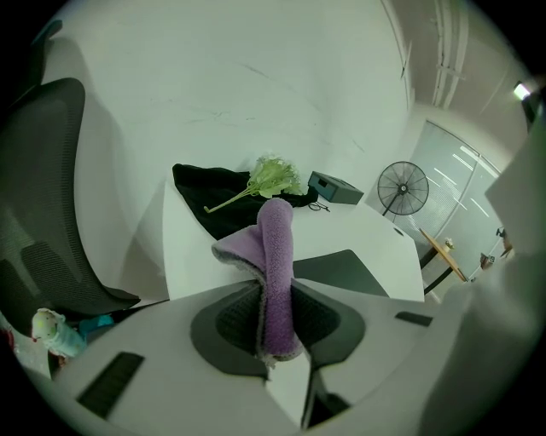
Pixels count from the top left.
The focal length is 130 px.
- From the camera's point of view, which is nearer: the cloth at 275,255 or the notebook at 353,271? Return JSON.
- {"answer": "cloth"}
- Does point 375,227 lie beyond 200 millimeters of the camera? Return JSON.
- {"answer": true}
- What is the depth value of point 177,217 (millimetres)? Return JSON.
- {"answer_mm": 176}
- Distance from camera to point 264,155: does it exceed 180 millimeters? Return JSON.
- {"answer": true}
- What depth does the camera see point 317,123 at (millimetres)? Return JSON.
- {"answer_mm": 434}
